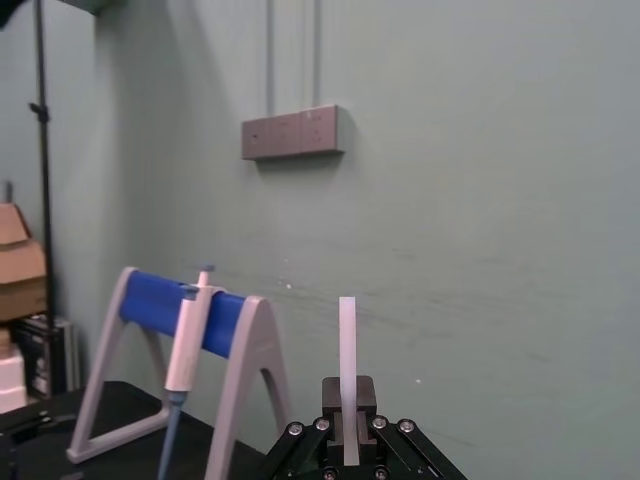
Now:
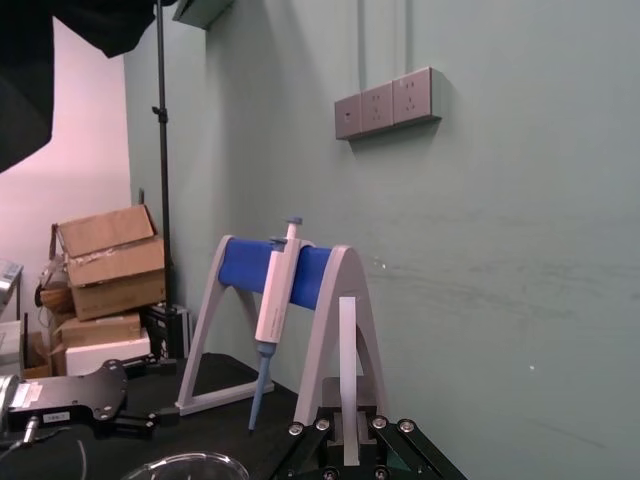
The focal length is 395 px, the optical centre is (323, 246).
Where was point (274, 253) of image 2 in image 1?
[185, 302]
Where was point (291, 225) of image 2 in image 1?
[203, 273]
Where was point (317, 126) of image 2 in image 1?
[222, 142]
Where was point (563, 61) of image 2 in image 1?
[447, 119]
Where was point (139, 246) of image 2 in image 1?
[8, 251]
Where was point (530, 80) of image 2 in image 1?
[421, 131]
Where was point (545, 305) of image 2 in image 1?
[429, 328]
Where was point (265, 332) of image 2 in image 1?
[176, 381]
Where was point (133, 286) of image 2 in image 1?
[0, 297]
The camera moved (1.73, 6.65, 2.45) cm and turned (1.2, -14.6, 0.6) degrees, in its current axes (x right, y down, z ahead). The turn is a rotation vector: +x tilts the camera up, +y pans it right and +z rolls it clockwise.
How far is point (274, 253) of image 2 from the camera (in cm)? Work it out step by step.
In image 1: (185, 302)
Lens distortion: small
Corrected for the turn = (185, 302) rotated by (-1.2, 14.6, -0.6) degrees = (291, 308)
Disparity in y = 308 - 253 = 55 px
Pixels from centre = 308 - 246 = 62 px
Depth = (focal length * move down - pixels from centre * move ahead) / disparity = (395 * 6.65 - 62 * 2.45) / 55 = (2626.75 - 151.9) / 55 = 2474.85 / 55 = 45.0 cm
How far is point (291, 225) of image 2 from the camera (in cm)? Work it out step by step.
In image 1: (203, 273)
Lens distortion: small
Corrected for the turn = (203, 273) rotated by (-1.2, 14.6, -0.6) degrees = (307, 281)
Disparity in y = 281 - 225 = 56 px
Pixels from centre = 281 - 246 = 35 px
Depth = (focal length * move down - pixels from centre * move ahead) / disparity = (395 * 6.65 - 35 * 2.45) / 56 = (2626.75 - 85.75) / 56 = 2541 / 56 = 45.4 cm
